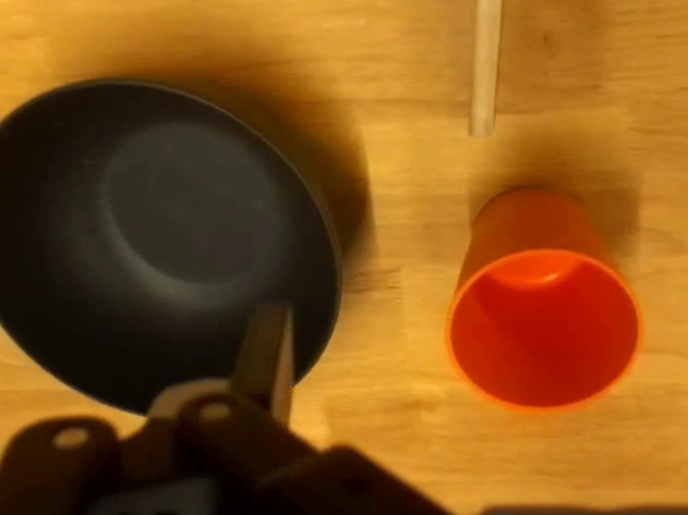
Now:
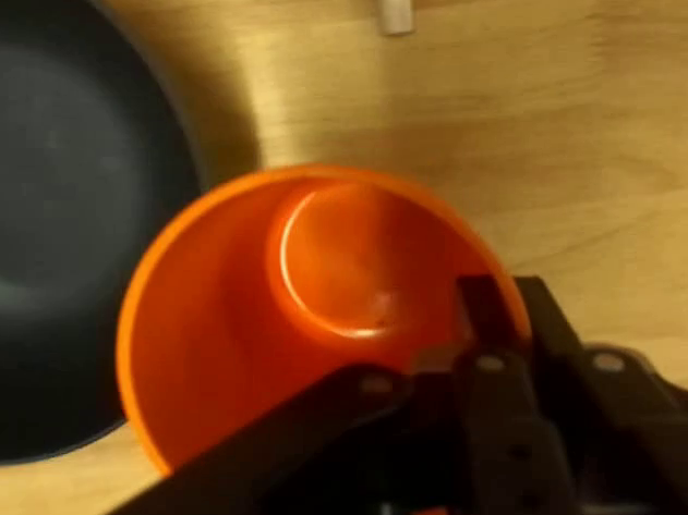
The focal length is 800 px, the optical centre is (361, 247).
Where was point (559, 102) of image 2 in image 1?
[601, 187]
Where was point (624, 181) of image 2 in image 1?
[644, 245]
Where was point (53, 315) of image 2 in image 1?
[212, 303]
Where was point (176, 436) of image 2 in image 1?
hidden
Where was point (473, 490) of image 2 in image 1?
on the gripper
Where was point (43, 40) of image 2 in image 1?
[216, 120]
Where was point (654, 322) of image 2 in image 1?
[657, 343]
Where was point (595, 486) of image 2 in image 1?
on the gripper
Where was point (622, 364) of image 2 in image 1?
on the gripper
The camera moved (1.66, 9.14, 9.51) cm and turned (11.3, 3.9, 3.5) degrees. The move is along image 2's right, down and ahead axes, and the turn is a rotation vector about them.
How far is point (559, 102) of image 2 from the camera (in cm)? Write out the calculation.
In image 1: (601, 187)
Lens distortion: small
Corrected for the turn = (601, 187) rotated by (-11.3, -3.9, -3.5) degrees = (544, 332)
Disparity in y = 332 - 102 = 230 px
Pixels from centre = 332 - 247 = 85 px
Depth = (focal length · move down - pixels from centre · move ahead) / disparity = (800 · 9.14 - 85 · 9.51) / 230 = (7312 - 808.35) / 230 = 6503.65 / 230 = 28.3 cm
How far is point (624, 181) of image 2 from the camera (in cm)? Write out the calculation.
In image 1: (644, 245)
Lens distortion: small
Corrected for the turn = (644, 245) rotated by (-11.3, -3.9, -3.5) degrees = (592, 387)
Disparity in y = 387 - 181 = 206 px
Pixels from centre = 387 - 247 = 140 px
Depth = (focal length · move down - pixels from centre · move ahead) / disparity = (800 · 9.14 - 140 · 9.51) / 206 = (7312 - 1331.4) / 206 = 5980.6 / 206 = 29.0 cm
